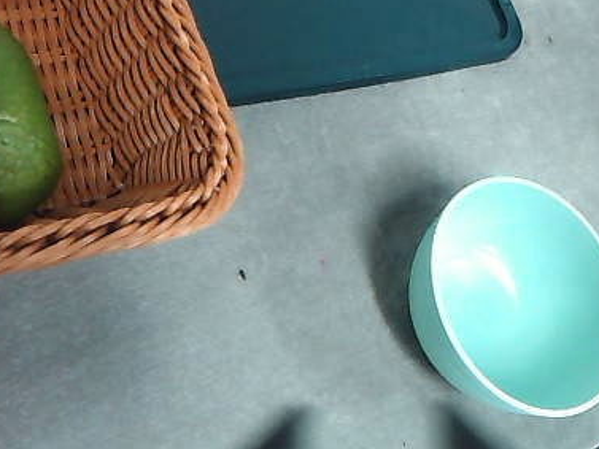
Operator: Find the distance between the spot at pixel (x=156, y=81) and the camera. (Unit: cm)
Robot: Approx. 31.2 cm.
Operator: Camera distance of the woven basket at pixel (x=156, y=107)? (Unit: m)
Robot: Approx. 0.311 m.
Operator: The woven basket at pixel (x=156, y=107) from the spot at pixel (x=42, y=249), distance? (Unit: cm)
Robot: Approx. 8.6 cm.
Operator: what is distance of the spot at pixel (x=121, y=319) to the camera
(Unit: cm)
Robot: Approx. 31.0 cm.
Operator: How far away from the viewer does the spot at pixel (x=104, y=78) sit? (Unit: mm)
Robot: Approx. 331 mm.
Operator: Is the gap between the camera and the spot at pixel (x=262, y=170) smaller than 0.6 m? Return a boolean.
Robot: True
